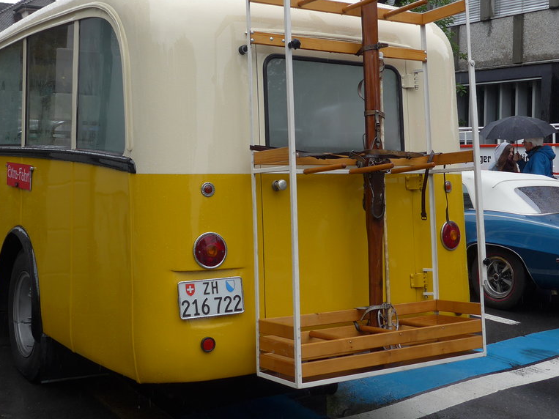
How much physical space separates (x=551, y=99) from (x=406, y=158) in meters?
18.3

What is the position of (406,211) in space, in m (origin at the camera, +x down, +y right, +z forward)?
(0.01, 0.74, 4.60)

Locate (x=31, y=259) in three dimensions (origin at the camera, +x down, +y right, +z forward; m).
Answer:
(0.33, -1.62, 4.92)

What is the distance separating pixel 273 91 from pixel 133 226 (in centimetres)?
108

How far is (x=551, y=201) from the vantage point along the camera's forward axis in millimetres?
8442

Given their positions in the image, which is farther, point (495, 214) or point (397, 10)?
point (495, 214)

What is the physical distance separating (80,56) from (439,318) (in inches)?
101

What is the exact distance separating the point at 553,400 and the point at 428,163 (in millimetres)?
2118

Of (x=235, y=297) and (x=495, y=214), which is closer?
(x=235, y=297)

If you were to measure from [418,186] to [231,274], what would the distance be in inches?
53.6

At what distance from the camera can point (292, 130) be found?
3.61 meters

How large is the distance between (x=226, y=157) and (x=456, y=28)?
63.2 feet

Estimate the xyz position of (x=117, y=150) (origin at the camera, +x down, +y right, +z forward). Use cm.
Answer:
(-31, -86, 399)

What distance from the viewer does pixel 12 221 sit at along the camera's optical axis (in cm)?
535

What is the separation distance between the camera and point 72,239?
437 cm

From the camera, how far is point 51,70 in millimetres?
4782

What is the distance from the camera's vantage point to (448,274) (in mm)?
4818

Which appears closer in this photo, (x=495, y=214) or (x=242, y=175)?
(x=242, y=175)

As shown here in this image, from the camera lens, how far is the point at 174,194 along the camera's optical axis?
12.4 feet

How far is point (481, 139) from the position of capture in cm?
1620

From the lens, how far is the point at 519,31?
21.8 metres
